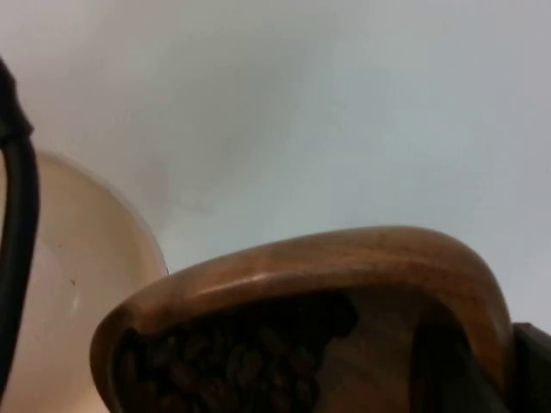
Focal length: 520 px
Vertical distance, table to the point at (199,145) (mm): 0
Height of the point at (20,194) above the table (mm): 224
